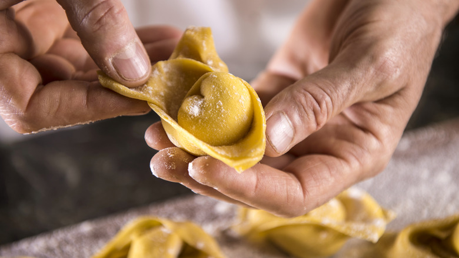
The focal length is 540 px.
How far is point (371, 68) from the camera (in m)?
0.29
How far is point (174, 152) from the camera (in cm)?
25.5
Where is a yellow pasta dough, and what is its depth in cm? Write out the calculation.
Location: (203, 102)
Opposite edges: (158, 62), (262, 155)
Size in pixels = √((262 - 158)² + (155 - 62)²) = 140 px
Actual size ≈ 6.6 cm
Distance = focal length × actual size / size in pixels = 540 × 6.6 / 140 = 25.5 cm
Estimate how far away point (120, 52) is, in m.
0.26
